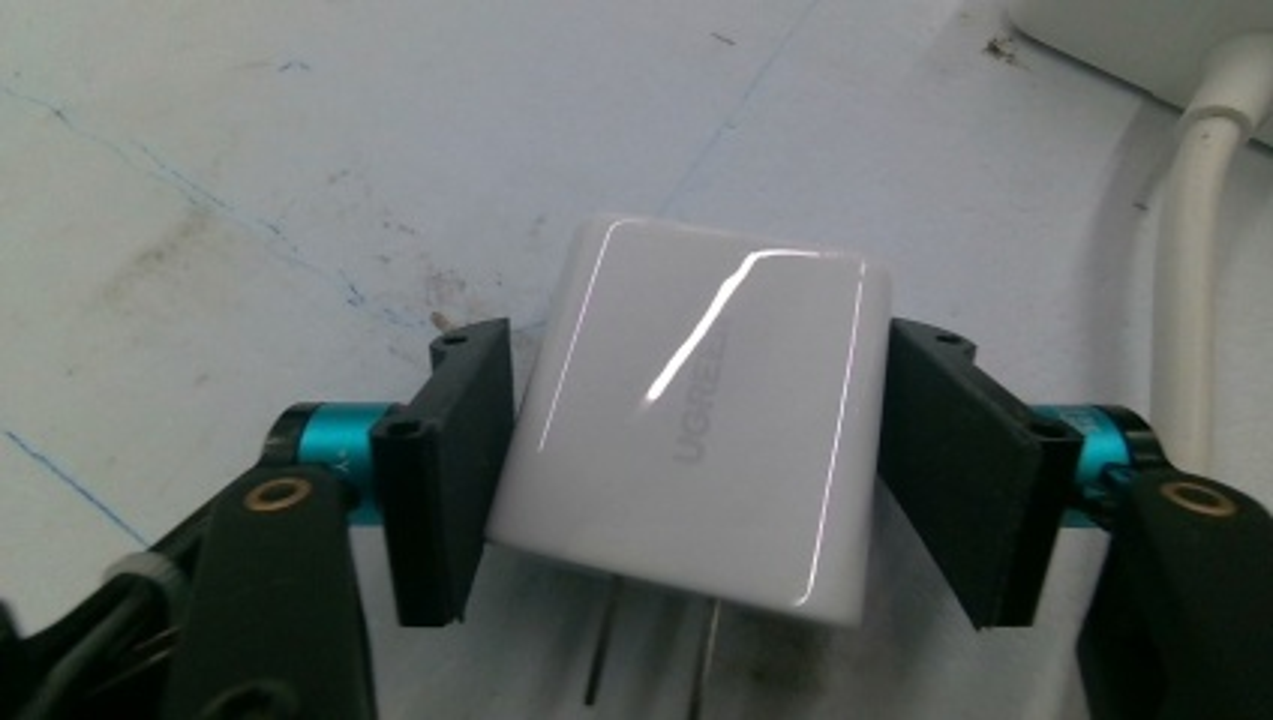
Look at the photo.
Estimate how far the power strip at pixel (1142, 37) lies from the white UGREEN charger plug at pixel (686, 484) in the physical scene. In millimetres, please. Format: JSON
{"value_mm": 126}
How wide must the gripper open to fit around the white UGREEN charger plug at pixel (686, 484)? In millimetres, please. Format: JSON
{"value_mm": 41}
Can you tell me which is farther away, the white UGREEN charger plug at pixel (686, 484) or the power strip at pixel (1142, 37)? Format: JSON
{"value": "power strip"}
